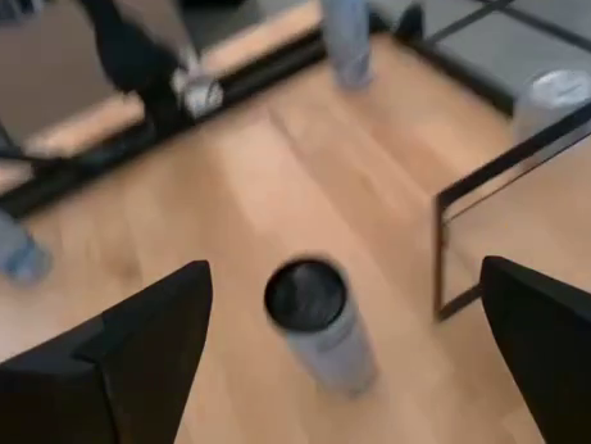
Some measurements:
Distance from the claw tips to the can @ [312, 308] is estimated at 15.2 centimeters.
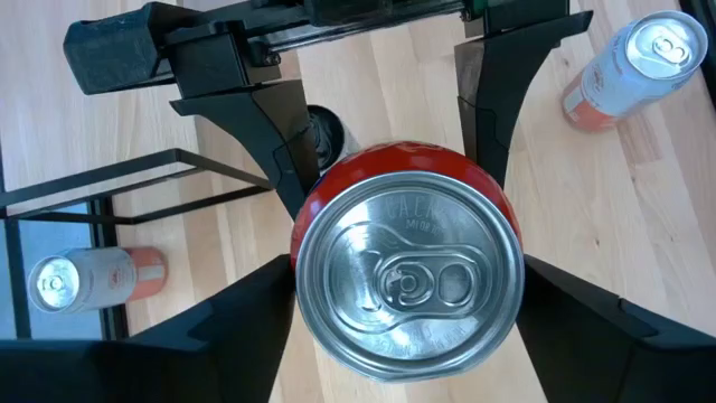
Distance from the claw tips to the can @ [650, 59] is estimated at 29.9 centimeters.
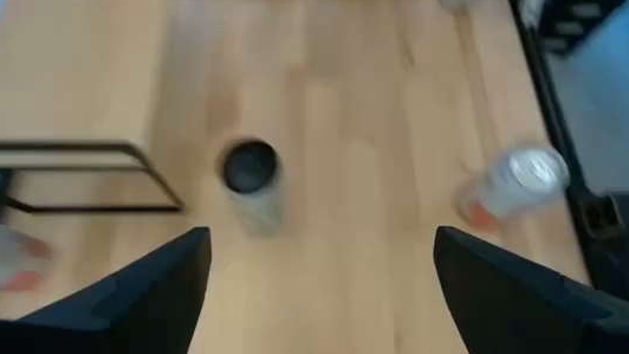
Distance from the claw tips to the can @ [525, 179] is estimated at 33.5 centimeters.
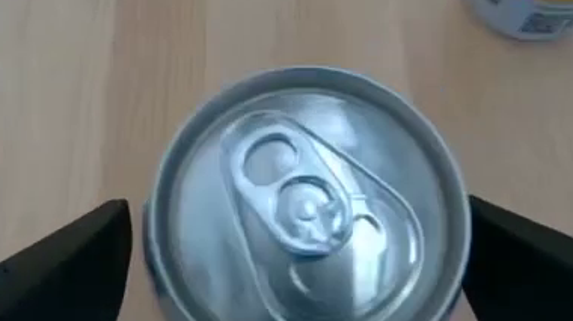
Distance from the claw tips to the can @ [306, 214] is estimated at 2.4 centimeters.
